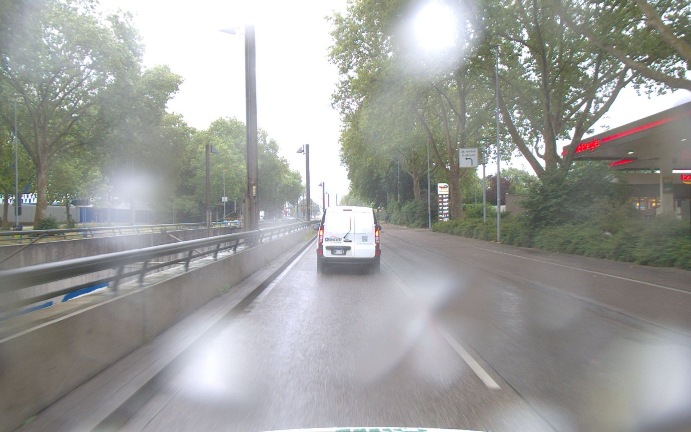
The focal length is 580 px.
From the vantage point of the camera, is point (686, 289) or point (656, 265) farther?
point (656, 265)

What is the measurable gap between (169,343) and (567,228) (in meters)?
18.7

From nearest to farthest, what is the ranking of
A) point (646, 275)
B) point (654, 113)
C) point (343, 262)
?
point (646, 275) < point (343, 262) < point (654, 113)

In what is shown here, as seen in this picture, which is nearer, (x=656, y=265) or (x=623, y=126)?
(x=656, y=265)

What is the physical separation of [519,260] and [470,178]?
55.7 meters

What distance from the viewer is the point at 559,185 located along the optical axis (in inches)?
992

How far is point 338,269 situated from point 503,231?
16690 mm

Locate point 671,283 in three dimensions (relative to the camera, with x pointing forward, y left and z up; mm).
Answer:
(11854, -6528, -1369)

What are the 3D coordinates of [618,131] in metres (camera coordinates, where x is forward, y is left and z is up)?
(30.45, -14.03, 4.05)

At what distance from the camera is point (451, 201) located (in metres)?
49.6

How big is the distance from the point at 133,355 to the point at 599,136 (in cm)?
3205

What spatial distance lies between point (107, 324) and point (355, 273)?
1042 cm

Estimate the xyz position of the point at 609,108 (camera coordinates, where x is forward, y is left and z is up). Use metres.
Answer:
(32.18, -14.29, 5.47)

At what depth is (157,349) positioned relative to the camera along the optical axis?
619cm

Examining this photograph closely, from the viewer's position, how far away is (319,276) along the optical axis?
580 inches

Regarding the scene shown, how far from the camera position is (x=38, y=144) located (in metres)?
55.7

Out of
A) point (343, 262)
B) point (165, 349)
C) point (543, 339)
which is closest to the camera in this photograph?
point (165, 349)

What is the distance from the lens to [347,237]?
14999 millimetres

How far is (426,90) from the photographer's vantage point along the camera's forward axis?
39.2 meters

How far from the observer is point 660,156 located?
35.3 metres

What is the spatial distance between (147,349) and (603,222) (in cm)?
1834

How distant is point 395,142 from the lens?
65386 millimetres

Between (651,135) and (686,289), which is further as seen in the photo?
(651,135)
